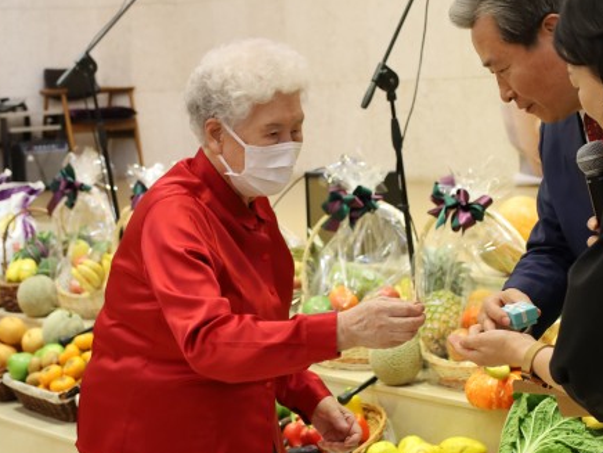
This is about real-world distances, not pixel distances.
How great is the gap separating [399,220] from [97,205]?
1762mm

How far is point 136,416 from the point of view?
7.77ft

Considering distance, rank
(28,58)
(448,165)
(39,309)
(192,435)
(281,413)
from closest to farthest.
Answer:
(192,435)
(281,413)
(39,309)
(448,165)
(28,58)

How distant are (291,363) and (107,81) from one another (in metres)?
8.87

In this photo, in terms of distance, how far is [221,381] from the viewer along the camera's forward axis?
7.67 feet

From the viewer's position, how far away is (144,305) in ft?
7.74

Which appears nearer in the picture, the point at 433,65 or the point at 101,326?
the point at 101,326

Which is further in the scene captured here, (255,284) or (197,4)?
(197,4)

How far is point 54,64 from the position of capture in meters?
10.7

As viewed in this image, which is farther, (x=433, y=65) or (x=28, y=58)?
(x=28, y=58)

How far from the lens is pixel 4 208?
6221 mm

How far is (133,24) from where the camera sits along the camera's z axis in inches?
422

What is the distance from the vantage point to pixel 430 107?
893 centimetres

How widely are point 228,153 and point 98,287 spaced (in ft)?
10.0

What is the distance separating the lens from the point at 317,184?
5399 mm

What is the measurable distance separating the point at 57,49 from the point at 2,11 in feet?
1.73

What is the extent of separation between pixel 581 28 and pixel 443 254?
8.22ft

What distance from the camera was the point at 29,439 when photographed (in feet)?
16.2

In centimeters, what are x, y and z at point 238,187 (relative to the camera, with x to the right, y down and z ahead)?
(-11, -7, 243)

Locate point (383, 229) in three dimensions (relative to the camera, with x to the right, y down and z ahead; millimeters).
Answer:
(277, 9, 4548)

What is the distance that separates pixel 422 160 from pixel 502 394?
543 centimetres

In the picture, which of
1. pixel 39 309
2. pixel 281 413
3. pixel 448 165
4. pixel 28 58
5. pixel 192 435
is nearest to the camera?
pixel 192 435

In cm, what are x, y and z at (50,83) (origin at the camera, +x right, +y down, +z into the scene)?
(-194, -110, 1055)
